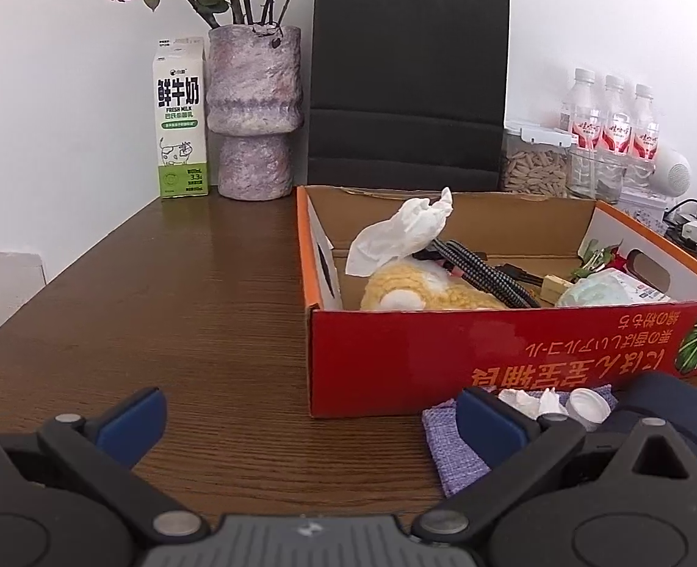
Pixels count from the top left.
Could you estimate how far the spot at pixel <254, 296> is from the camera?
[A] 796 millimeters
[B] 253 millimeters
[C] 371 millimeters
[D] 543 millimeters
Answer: [C] 371 millimeters
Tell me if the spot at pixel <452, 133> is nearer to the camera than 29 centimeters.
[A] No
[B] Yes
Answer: [A] No
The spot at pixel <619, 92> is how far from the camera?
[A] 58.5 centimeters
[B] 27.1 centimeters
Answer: [A] 58.5 centimeters
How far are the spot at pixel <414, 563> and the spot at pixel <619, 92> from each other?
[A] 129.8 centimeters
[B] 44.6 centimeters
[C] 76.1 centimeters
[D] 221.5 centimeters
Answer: [C] 76.1 centimeters
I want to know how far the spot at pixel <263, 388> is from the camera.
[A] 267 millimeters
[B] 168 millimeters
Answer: [A] 267 millimeters
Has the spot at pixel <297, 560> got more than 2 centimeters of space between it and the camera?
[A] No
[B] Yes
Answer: [B] Yes
